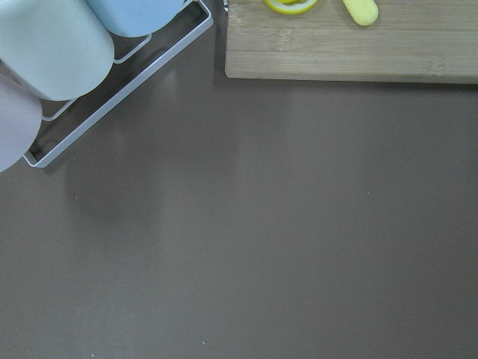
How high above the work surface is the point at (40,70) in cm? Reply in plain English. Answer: Measured up from the work surface, the point at (40,70) is at 12.0 centimetres.
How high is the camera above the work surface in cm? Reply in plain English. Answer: The lens's height over the work surface is 32.9 centimetres.
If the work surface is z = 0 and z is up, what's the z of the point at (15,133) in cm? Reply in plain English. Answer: Measured up from the work surface, the point at (15,133) is at 10.9 centimetres.
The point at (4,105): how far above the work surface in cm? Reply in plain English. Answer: The point at (4,105) is 11.9 centimetres above the work surface.
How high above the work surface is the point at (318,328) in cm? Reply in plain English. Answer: Measured up from the work surface, the point at (318,328) is at 0.0 centimetres.
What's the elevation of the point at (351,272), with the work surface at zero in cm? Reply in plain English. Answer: Relative to the work surface, the height of the point at (351,272) is 0.0 centimetres.
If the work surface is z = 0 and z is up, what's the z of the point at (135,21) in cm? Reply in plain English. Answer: Measured up from the work surface, the point at (135,21) is at 10.0 centimetres.
